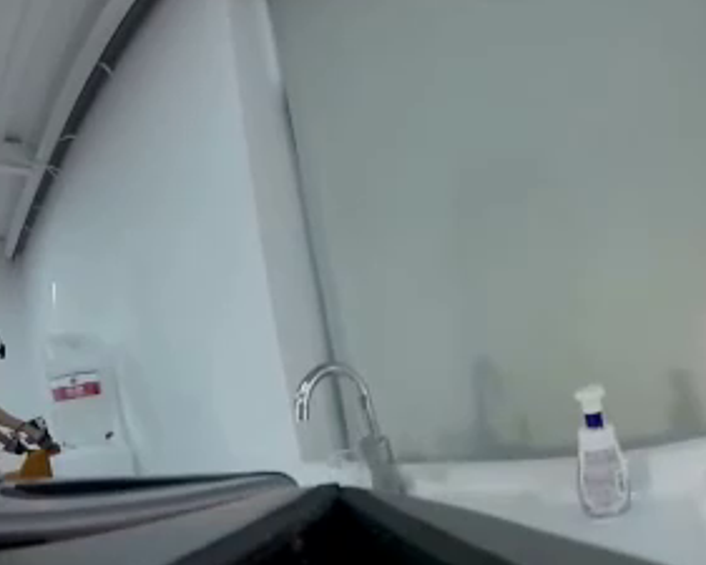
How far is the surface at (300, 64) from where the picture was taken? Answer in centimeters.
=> Its depth is about 102.5 centimeters.
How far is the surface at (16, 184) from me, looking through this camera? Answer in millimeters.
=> That's 2306 millimeters.
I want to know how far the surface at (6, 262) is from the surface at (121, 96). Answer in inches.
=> They're about 116.7 inches apart.
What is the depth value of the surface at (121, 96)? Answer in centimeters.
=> It's 145.2 centimeters away.
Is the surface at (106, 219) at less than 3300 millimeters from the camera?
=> yes
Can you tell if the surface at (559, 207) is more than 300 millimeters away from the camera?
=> yes
